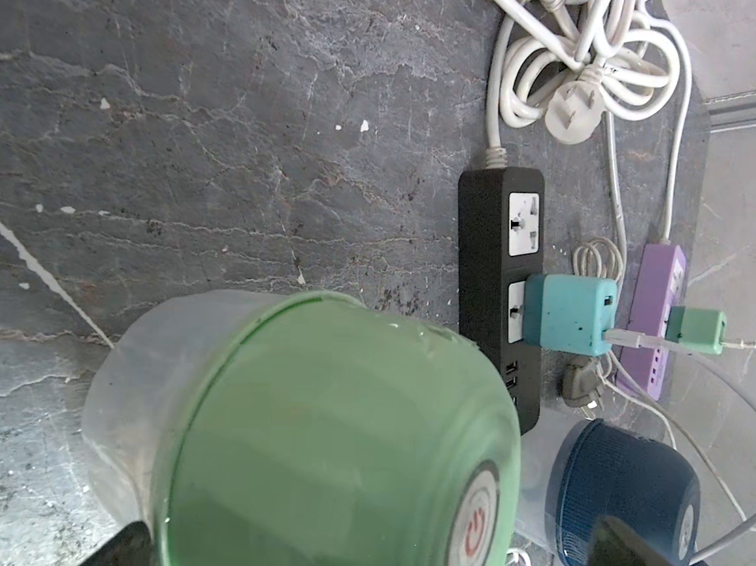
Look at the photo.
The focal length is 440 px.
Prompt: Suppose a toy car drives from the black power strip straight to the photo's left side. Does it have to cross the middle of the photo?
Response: Yes.

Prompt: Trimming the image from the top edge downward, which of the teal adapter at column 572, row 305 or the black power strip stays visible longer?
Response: The teal adapter.

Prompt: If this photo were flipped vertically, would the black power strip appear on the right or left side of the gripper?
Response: Right.

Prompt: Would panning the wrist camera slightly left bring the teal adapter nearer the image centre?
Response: No.

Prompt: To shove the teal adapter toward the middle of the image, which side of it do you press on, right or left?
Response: Right.

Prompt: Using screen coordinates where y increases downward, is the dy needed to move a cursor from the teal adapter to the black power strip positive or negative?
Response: Negative.

